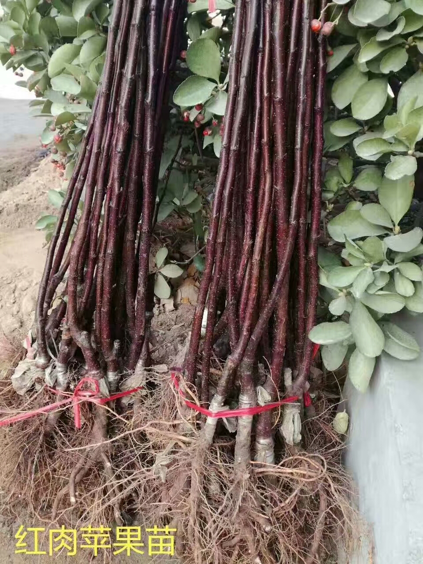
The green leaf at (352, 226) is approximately 27 millimetres in width.
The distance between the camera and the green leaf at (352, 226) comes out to 583 millimetres.
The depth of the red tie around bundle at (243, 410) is 612 millimetres.
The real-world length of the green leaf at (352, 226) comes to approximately 55 millimetres.
